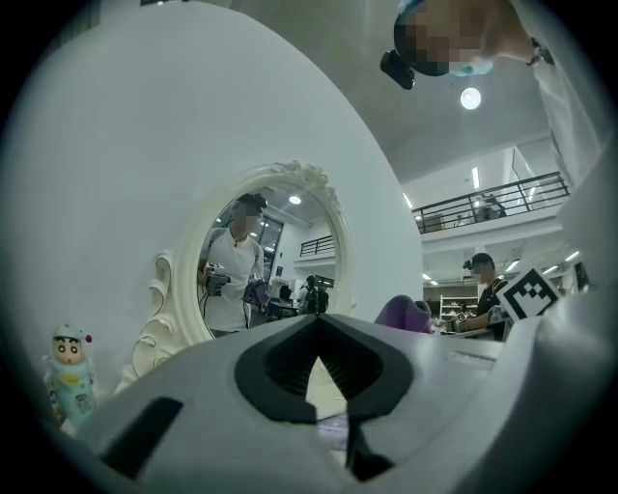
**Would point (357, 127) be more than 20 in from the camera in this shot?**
yes

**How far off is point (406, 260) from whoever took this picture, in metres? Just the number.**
1.080

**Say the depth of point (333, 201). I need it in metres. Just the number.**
0.538

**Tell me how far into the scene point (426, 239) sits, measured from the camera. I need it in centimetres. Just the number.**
315.7

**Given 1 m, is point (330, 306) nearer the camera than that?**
yes

